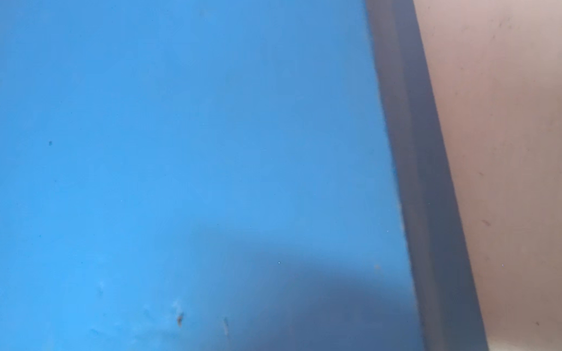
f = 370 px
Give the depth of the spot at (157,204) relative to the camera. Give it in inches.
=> 4.3 inches
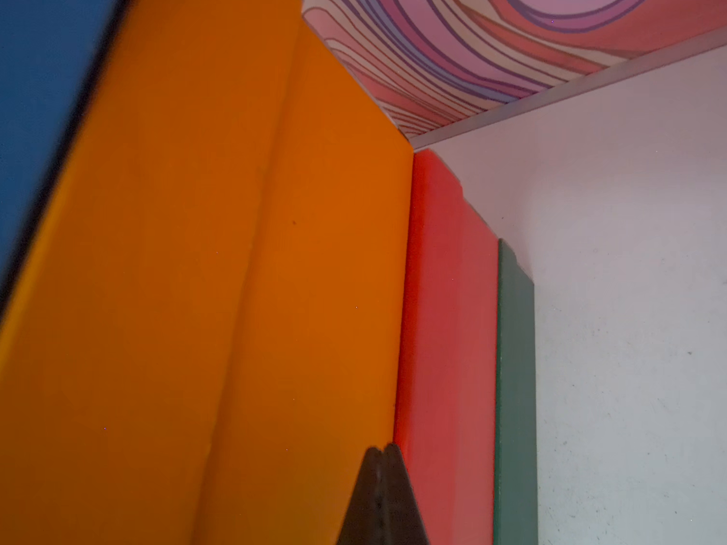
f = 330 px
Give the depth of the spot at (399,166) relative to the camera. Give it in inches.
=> 6.2 inches
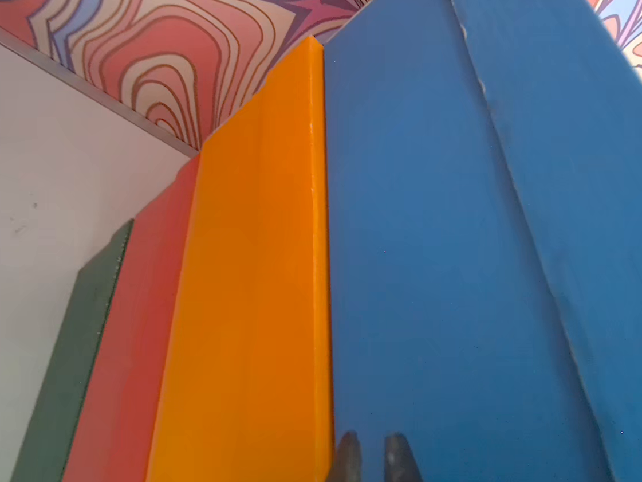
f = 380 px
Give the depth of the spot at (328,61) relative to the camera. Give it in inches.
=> 8.7 inches
